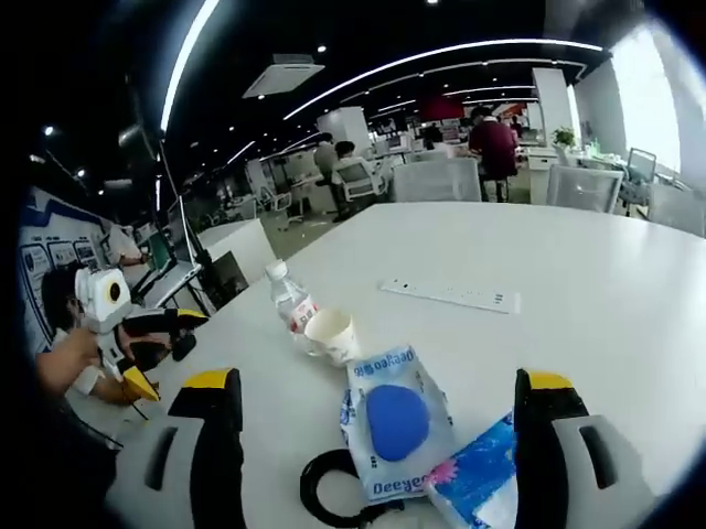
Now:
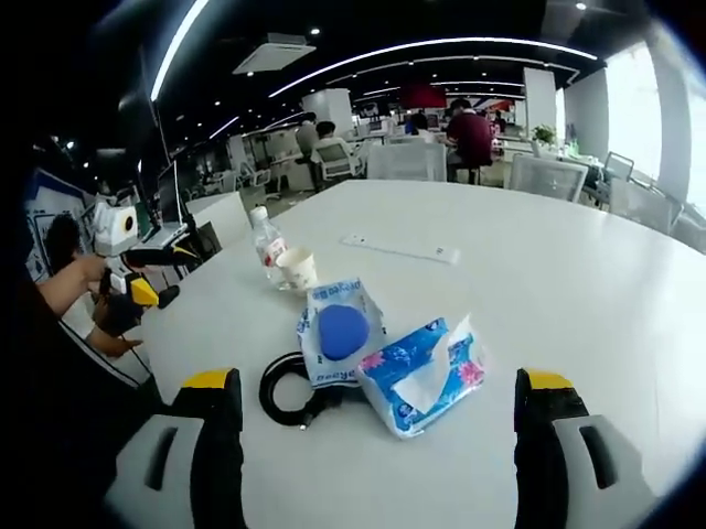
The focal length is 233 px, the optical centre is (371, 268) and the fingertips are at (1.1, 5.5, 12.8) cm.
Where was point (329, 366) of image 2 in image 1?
[386, 471]
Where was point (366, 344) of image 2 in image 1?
[430, 438]
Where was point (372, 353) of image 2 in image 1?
[442, 459]
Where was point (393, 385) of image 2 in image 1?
[475, 509]
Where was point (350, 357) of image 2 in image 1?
[411, 457]
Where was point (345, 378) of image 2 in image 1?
[410, 489]
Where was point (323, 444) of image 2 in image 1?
out of view
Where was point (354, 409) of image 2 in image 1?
[419, 511]
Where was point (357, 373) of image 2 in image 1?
[427, 489]
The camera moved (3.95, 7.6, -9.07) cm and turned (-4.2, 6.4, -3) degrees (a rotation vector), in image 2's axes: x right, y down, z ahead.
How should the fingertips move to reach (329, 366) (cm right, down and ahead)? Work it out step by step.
In image 1: (386, 471)
Lens distortion: too large to triangulate
Depth ≈ 29.0 cm
Right of the camera ≈ -5.7 cm
Down from the camera ≈ 13.2 cm
From the fingertips = (right, down, depth) - fingertips = (-5.7, 13.2, 29.0) - (1.1, 5.5, 12.8) = (-6.8, 7.7, 16.2) cm
Would the fingertips close on that exact spot? no
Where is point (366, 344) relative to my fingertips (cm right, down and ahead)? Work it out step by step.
In image 1: (430, 438)
Lens distortion: too large to triangulate
Depth ≈ 32.2 cm
Right of the camera ≈ -0.7 cm
Down from the camera ≈ 10.9 cm
From the fingertips = (right, down, depth) - fingertips = (-0.7, 10.9, 32.2) - (1.1, 5.5, 12.8) = (-1.8, 5.4, 19.4) cm
Would the fingertips close on that exact spot? no
